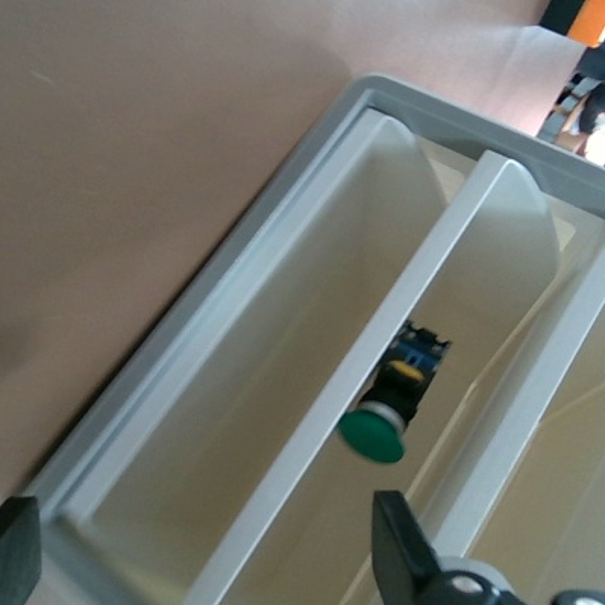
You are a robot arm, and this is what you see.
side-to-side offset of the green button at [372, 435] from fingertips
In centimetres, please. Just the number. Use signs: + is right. 6.7
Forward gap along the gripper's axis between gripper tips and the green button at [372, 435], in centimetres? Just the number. 9.9
